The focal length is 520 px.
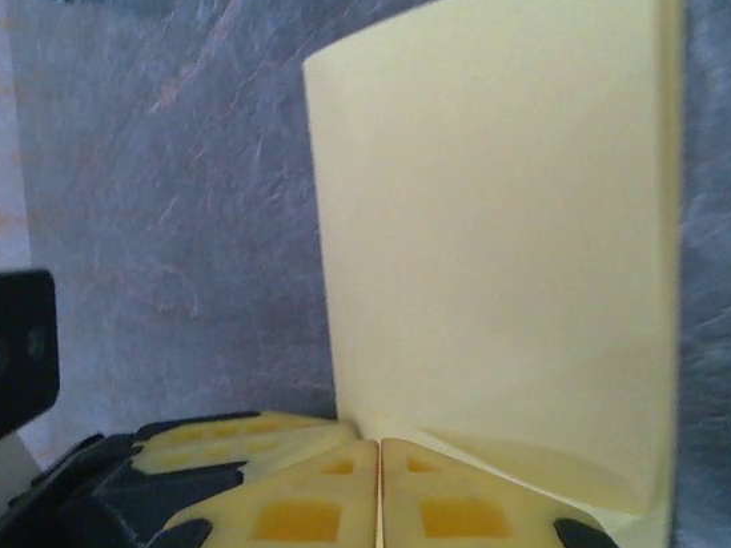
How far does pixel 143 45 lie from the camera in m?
0.26

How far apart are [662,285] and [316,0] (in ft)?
0.41

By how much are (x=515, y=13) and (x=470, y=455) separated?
0.10 meters

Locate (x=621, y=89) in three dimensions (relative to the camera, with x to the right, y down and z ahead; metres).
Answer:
(0.047, -0.034, 0.093)

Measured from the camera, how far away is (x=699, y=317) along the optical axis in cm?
8.8

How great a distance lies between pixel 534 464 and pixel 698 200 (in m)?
0.07

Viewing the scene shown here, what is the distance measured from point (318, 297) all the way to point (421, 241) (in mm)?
49

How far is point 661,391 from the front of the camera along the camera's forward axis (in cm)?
9.4

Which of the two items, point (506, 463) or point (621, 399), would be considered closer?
point (621, 399)

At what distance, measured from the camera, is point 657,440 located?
0.10 m

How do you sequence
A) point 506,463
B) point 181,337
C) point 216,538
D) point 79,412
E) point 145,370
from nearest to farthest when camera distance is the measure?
1. point 216,538
2. point 506,463
3. point 181,337
4. point 145,370
5. point 79,412

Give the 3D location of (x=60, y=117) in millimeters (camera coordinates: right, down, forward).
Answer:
(-231, -119, 396)

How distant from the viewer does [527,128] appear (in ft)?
0.35

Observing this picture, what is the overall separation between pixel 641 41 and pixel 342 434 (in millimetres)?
124

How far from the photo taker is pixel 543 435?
113mm

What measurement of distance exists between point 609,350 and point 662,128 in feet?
0.14

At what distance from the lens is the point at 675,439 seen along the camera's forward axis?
0.09m

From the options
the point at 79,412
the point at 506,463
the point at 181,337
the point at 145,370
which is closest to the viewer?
the point at 506,463

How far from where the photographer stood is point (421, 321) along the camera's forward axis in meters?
0.14

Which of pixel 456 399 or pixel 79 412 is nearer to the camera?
pixel 456 399

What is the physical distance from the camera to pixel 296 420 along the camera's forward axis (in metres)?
0.17

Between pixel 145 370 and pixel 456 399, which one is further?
pixel 145 370

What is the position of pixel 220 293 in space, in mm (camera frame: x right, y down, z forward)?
(-62, 8, 224)
